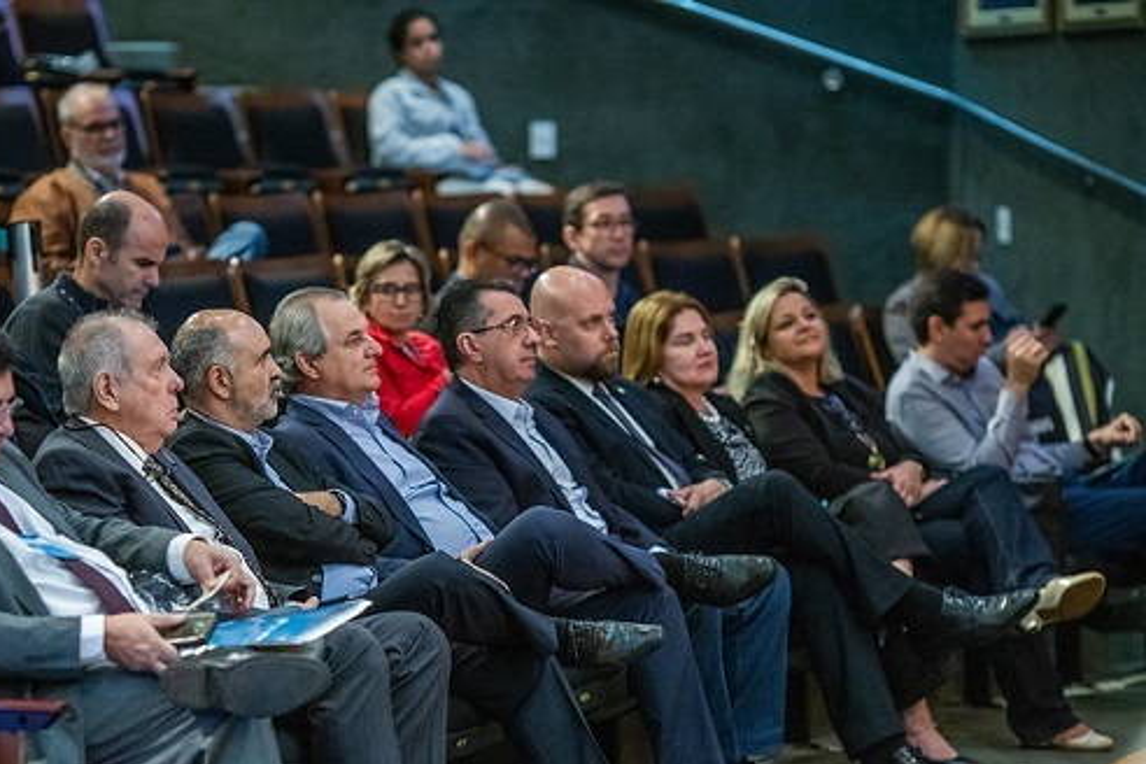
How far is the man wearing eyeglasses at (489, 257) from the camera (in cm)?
983.7
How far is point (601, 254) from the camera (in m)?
10.253
